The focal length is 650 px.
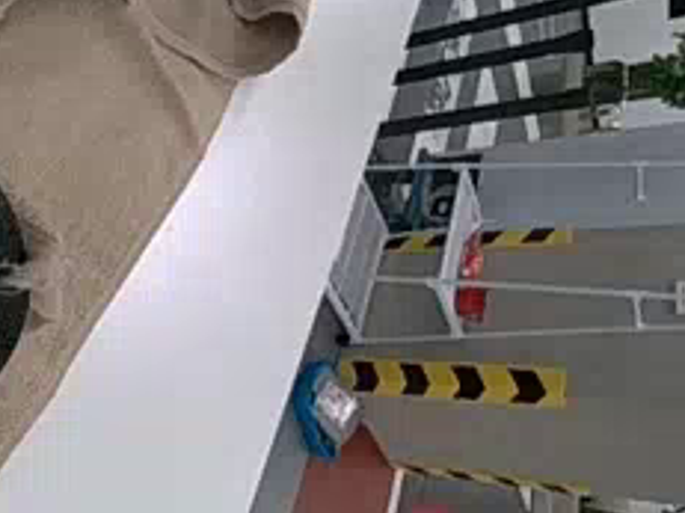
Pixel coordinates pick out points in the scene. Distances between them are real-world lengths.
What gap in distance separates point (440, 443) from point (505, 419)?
1.248 feet

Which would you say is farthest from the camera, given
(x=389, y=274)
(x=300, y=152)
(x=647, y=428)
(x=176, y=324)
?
(x=389, y=274)

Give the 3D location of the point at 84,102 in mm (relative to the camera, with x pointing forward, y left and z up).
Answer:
(322, 135, 81)

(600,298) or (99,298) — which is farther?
(600,298)

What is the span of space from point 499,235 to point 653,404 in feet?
2.802

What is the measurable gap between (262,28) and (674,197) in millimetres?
2294

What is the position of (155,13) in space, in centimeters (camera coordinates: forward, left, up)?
(37.8, 11.3, 14.6)

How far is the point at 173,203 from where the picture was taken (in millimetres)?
384

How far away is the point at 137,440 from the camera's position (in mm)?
360

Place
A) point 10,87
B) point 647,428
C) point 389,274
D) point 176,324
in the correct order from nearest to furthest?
point 10,87
point 176,324
point 647,428
point 389,274

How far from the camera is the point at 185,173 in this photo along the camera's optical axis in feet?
1.291

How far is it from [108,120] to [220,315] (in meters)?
0.161

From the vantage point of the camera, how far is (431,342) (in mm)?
2377

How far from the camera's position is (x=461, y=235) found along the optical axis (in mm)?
2312

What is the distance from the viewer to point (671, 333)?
211.8 centimetres

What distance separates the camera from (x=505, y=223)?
2.687m

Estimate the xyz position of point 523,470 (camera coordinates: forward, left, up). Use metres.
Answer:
(2.637, -0.697, -0.843)

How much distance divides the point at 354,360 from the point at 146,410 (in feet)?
6.948

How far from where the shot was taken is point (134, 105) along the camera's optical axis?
355 mm

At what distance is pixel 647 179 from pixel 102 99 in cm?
244.0

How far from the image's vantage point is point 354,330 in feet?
8.072

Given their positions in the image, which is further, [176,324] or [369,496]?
[369,496]

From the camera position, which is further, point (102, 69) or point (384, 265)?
point (384, 265)
